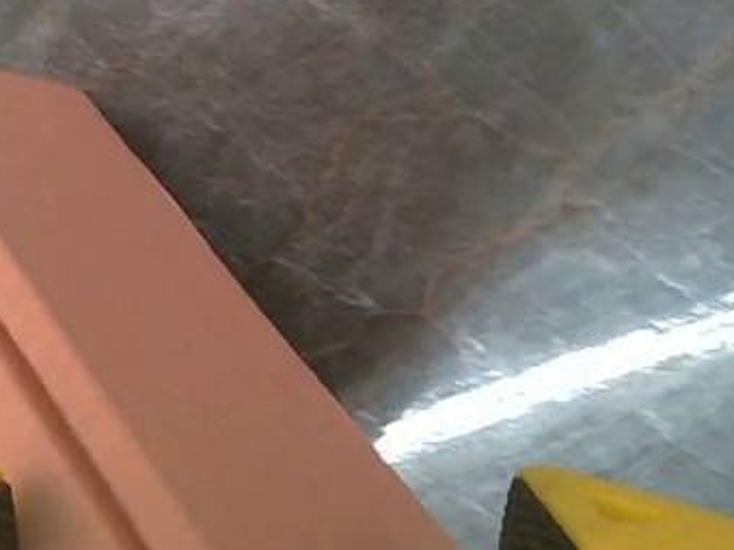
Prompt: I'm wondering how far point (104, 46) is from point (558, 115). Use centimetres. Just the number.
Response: 7.3

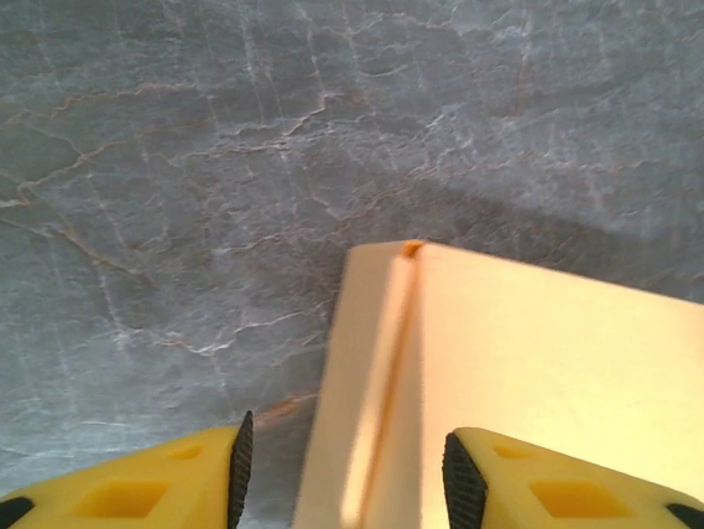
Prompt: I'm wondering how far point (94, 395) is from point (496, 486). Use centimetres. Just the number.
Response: 12.4

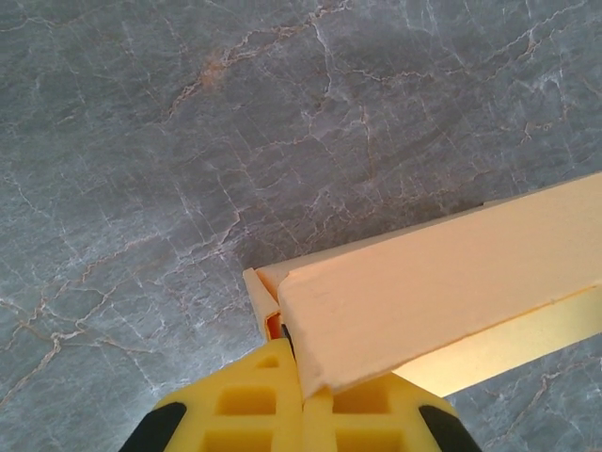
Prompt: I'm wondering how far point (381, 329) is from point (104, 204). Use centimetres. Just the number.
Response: 15.5

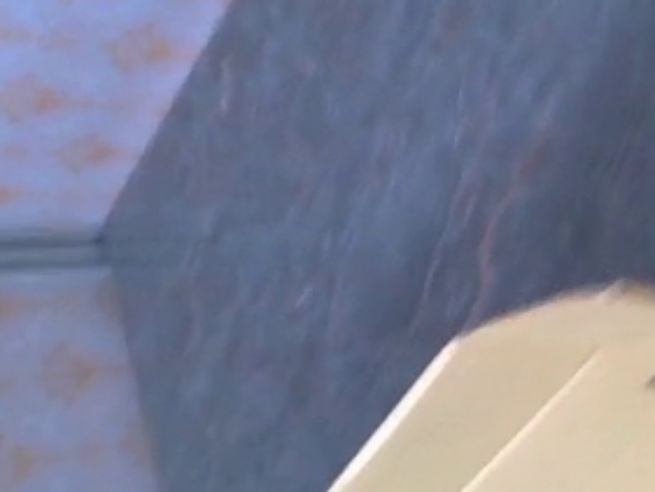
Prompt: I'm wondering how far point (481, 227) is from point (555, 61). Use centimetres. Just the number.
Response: 8.8

